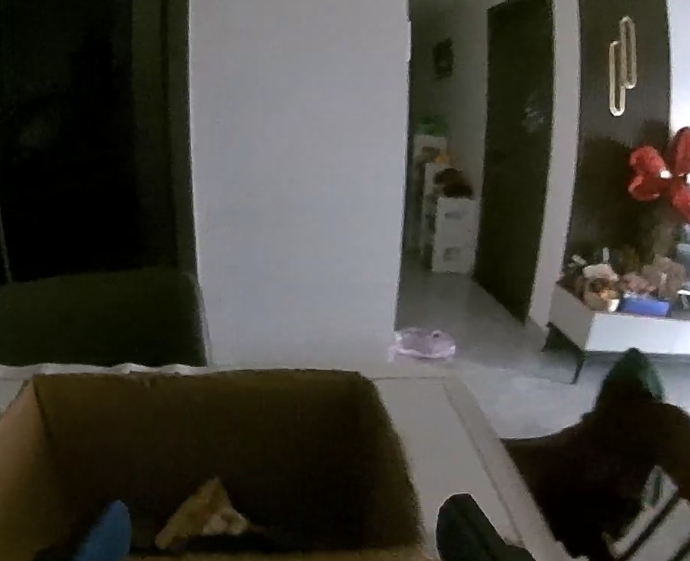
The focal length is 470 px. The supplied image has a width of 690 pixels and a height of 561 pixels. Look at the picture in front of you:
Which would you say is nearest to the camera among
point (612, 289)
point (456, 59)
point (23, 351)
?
point (23, 351)

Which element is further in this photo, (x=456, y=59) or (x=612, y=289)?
(x=456, y=59)

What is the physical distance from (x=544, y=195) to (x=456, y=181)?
45.63 inches

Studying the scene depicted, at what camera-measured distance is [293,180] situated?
1.29 meters

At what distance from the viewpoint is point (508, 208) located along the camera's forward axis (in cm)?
299.5

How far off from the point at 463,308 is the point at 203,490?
9.164 feet

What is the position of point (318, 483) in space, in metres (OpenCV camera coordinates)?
(-0.017, 0.147, 0.318)

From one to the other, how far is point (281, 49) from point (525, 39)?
2.13m

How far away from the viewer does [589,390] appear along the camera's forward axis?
202.6cm

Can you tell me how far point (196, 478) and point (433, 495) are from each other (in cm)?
21.7

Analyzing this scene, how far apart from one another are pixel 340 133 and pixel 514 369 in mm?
1514

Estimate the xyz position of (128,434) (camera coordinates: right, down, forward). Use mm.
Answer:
(-148, 102, 283)

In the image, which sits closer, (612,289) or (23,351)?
(23,351)

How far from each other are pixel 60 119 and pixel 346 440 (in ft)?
4.86

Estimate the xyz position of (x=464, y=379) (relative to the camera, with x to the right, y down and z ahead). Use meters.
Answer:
(0.560, 0.440, 2.089)

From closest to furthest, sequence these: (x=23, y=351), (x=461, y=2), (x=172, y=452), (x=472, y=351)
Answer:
(x=172, y=452) → (x=23, y=351) → (x=472, y=351) → (x=461, y=2)

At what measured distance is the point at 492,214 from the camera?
3.22 m

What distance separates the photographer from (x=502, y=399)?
193.5 centimetres

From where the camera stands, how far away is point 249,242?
1.33 metres

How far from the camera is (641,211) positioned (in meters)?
2.21

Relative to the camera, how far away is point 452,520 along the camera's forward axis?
0.10m

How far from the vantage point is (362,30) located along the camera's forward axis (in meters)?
1.19

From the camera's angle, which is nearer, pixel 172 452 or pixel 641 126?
pixel 172 452
